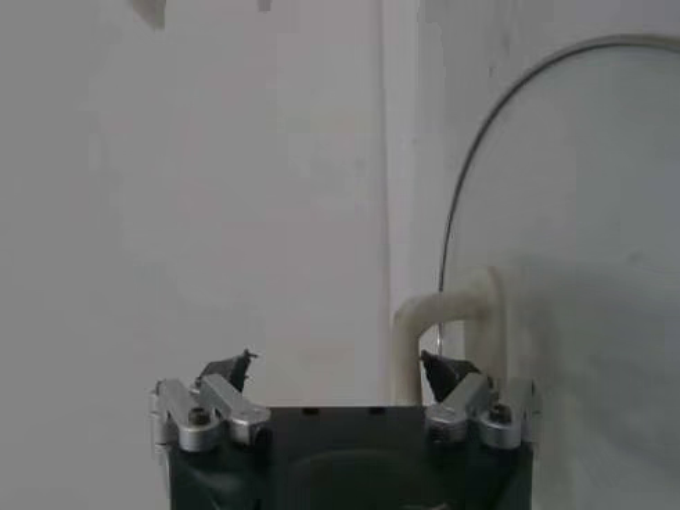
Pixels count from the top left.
- Say whether point [136, 287] is located less than 27 cm from the camera that shot this. Yes or no?
- no
- Along the viewing direction, how far away is point [273, 291]? Roughly is fine.
- ~50 cm
- Compute the depth of point [76, 419] in camera coordinates. Roughly is fine.
- ~45 cm
- Compared with point [556, 363], is point [195, 124] closer to the camera? Yes or no?
- no
- Point [556, 363] is how far from point [273, 291]? Roughly is fine.
- ~32 cm
- Please tell me the depth of point [92, 441] as seen from the camera. Roughly is fine.
- ~46 cm
- If I'm looking through this camera, how far away is point [291, 65]? Roughly is fine.
- ~48 cm
- How far are point [195, 124] and point [136, 287] from each other? Roughly is fine.
- ~18 cm
